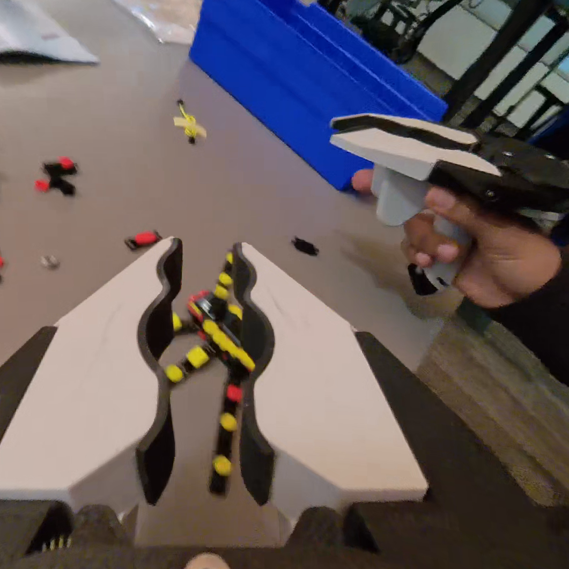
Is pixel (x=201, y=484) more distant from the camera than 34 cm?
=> no
